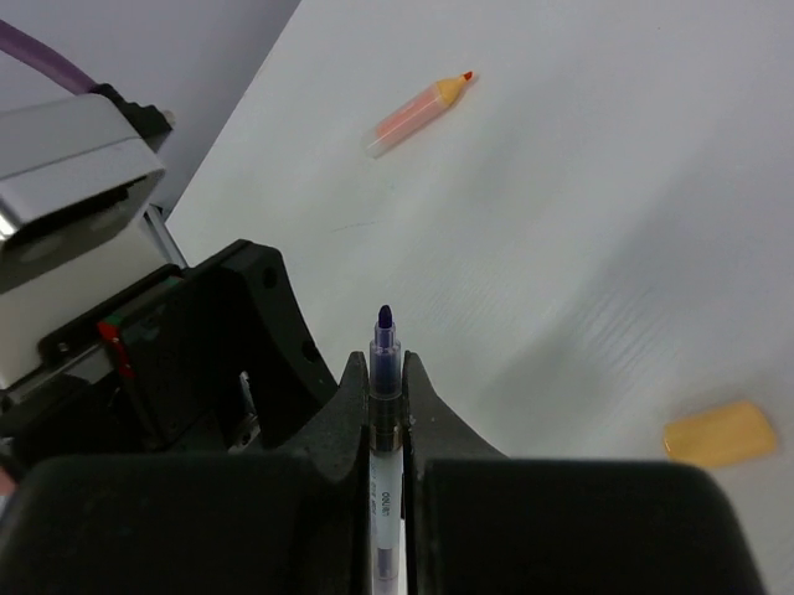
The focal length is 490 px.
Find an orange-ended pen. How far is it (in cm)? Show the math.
Location: (442, 93)
Opposite edges: (364, 150), (472, 73)
Size in pixels = √((472 - 364)² + (150 - 73)²) = 133 px
Real size ≈ 10.5 cm
Depth = focal length × real size / size in pixels = 490 × 10.5 / 133 = 38.7 cm
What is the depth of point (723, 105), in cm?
26.0
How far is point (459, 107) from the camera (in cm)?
36.6
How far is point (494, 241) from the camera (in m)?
0.323
